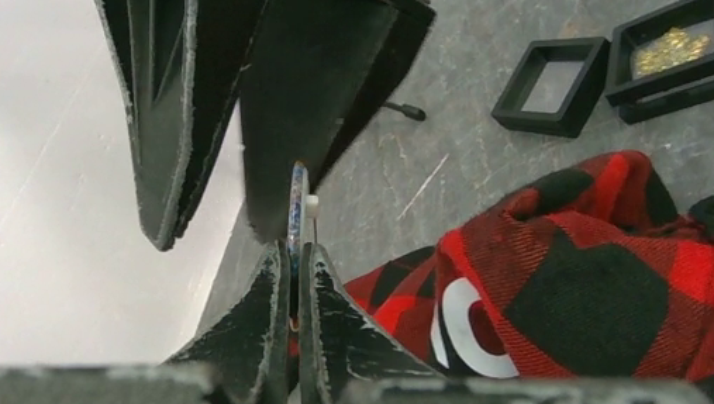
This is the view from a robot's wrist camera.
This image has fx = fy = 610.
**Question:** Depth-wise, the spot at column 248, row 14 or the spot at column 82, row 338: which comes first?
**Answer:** The spot at column 248, row 14, it seems.

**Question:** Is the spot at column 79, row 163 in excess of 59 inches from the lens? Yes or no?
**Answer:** No.

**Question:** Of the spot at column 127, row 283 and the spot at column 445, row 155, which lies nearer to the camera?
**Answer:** The spot at column 445, row 155, I think.

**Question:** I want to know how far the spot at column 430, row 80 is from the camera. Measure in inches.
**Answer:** I'd say 23.3 inches.

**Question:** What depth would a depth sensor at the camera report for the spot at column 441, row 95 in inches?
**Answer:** Roughly 22.2 inches.

